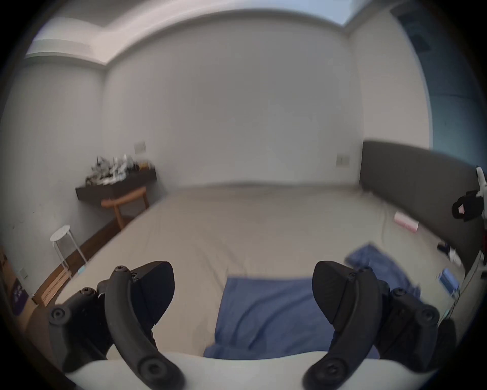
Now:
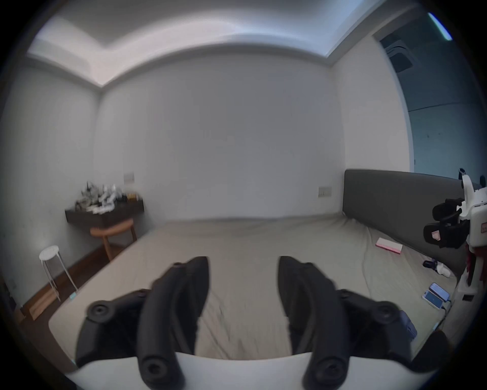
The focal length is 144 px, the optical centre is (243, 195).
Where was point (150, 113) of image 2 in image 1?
[160, 81]
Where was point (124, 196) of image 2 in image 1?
[136, 165]
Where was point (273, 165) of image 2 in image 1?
[291, 129]
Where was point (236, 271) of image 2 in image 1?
[255, 232]
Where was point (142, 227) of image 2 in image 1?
[155, 194]
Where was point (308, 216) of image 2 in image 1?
[325, 185]
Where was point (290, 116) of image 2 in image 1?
[308, 81]
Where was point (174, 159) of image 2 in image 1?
[187, 124]
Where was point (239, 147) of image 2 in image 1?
[255, 110]
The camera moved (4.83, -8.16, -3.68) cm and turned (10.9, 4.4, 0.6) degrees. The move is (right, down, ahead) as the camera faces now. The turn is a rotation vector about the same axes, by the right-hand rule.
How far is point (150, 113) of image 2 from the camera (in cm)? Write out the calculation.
Match in image 1: (160, 81)
Lens distortion: too large to triangulate
Depth by eye ≈ 121.7 cm
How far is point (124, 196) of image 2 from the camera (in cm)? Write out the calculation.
Match in image 1: (136, 165)
Lens distortion: too large to triangulate
Depth by eye ≈ 113.6 cm
